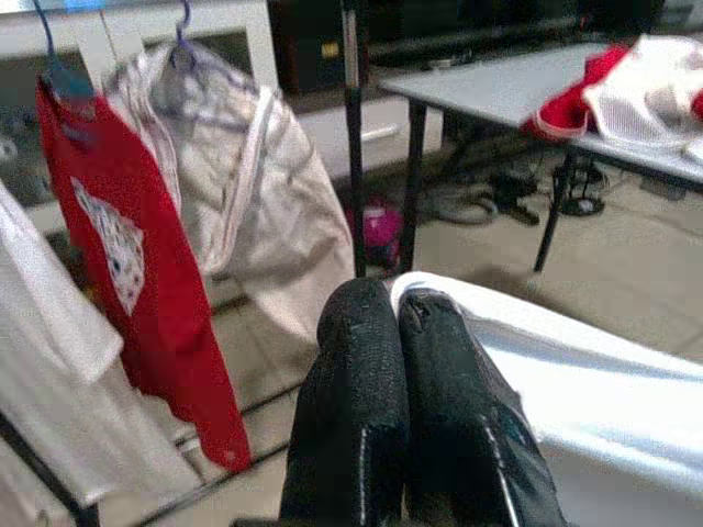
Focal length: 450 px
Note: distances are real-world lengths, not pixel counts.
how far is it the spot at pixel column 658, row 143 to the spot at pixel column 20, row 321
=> The distance from the spot at pixel column 658, row 143 to the spot at pixel column 20, row 321 is 81.5 cm.
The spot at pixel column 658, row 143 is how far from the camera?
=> The spot at pixel column 658, row 143 lies at roughly 54.2 cm from the camera.
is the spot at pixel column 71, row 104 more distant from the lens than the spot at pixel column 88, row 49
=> nope
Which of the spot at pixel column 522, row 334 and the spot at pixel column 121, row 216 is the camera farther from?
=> Of the spot at pixel column 522, row 334 and the spot at pixel column 121, row 216, the one farther from the camera is the spot at pixel column 121, row 216.
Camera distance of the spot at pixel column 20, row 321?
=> The image puts the spot at pixel column 20, row 321 at a depth of 54.9 cm.
